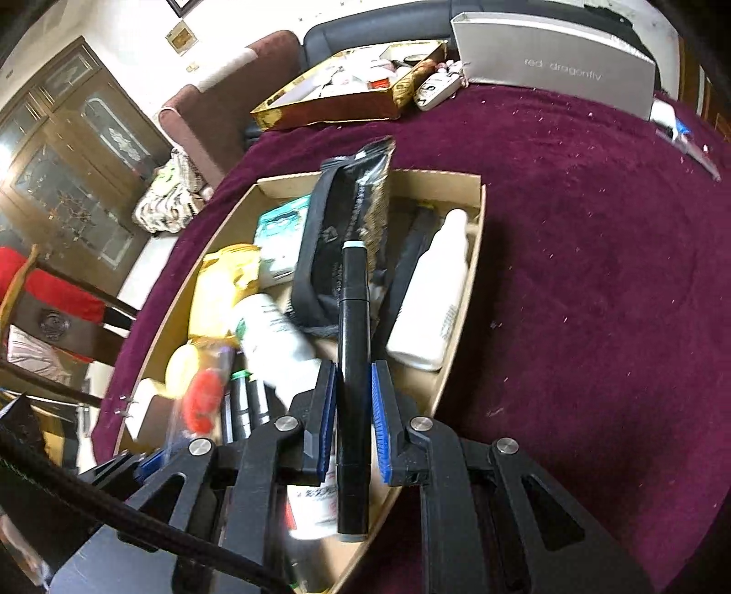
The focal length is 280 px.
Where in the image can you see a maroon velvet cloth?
(594, 274)

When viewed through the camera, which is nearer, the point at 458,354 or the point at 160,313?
the point at 458,354

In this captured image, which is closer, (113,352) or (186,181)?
(113,352)

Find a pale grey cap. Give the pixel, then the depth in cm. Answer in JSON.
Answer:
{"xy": [353, 244], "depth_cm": 13.7}

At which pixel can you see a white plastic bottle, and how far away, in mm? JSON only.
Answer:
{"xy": [434, 297], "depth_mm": 128}

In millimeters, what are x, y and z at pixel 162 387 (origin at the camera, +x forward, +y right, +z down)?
(153, -127, 58)

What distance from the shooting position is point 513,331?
0.13 metres

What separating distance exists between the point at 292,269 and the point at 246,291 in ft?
0.11

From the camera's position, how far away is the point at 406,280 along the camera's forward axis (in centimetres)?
14.9

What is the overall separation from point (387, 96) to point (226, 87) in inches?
46.63

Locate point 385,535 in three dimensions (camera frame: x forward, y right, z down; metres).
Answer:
(0.103, 0.017, 0.115)

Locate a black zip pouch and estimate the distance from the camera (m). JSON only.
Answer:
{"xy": [320, 256], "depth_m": 0.139}

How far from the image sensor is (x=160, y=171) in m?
1.86

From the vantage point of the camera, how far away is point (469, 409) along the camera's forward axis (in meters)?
0.12

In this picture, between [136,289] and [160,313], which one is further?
[136,289]

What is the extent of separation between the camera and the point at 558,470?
88mm

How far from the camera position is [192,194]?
1274mm

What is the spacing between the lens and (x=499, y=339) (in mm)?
132

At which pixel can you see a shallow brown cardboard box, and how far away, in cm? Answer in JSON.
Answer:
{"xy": [474, 262], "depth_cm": 12.3}

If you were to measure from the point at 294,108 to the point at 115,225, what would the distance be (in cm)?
277.4

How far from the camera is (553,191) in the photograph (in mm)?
157

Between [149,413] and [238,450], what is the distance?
11.7 cm
